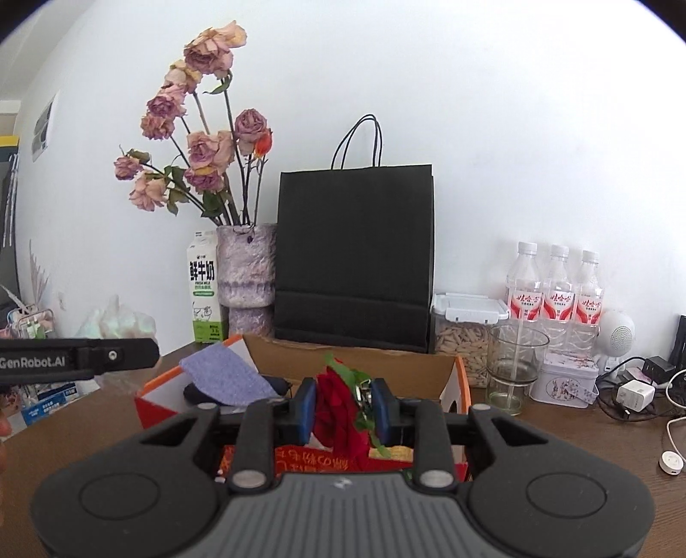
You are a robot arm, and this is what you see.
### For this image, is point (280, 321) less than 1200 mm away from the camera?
yes

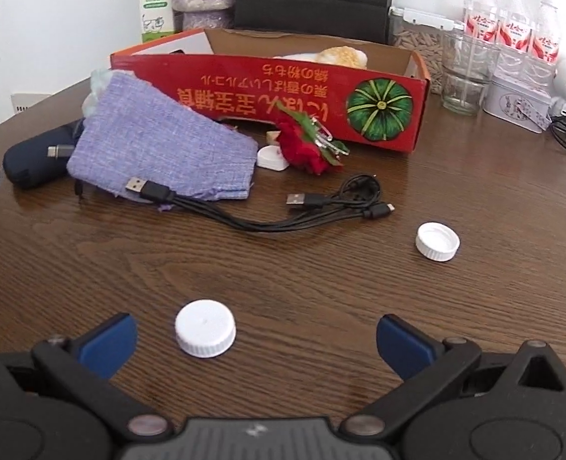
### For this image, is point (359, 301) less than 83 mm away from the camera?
no

